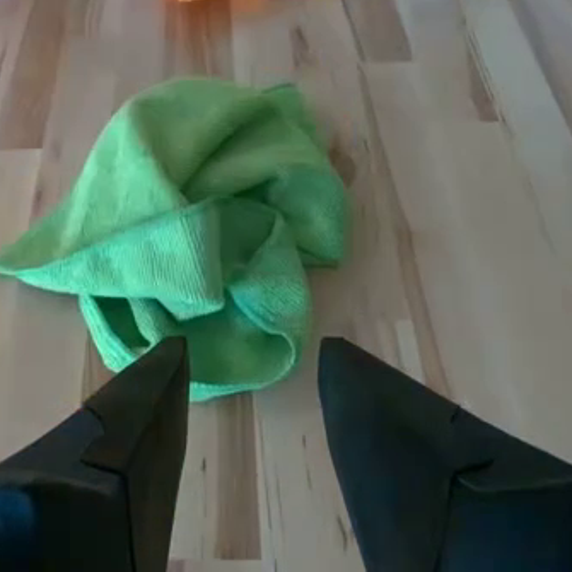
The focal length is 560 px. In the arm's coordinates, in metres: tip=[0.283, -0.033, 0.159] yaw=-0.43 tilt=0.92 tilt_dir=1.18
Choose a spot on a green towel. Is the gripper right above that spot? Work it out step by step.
Green towel: at (192, 250)
Where the gripper would land: (255, 513)
Offset right in the image ~ -0.025 m
Offset up in the image ~ 0.108 m
Image right, in the arm's axes = (cos(yaw), sin(yaw)) = (cos(-0.43), sin(-0.43)) = (0.909, -0.417)
Image up, in the arm's axes = (-sin(yaw), cos(yaw)) = (0.417, 0.909)
Move = offset right * image right + offset up * image up = -0.025 * (0.909, -0.417) + 0.108 * (0.417, 0.909) = (0.022, 0.109) m
Target = tip + move = (0.283, -0.033) + (0.022, 0.109) = (0.305, 0.076) m
Distance to move = sqrt(0.022**2 + 0.109**2) = 0.111 m
Lined up (within 0.02 m)? 0.111 >= 0.02, so no
